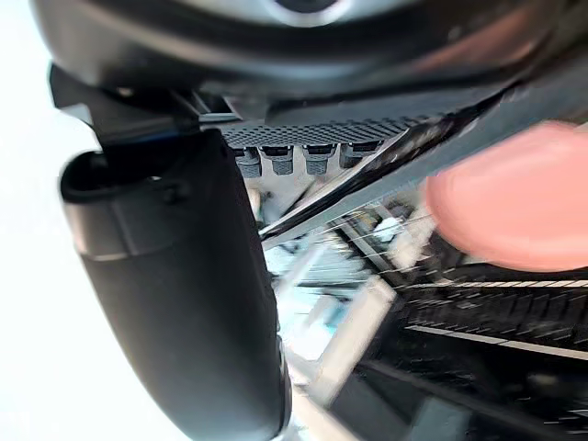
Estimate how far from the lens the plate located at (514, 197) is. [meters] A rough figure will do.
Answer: 0.31m
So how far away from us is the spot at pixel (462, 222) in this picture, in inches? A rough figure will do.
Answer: 14in
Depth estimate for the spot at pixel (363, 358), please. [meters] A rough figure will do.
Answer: 0.56m
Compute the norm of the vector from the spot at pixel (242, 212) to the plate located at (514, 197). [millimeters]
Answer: 352mm
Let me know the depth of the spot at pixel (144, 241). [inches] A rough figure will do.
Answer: 2in
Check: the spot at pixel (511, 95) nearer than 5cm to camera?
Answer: no
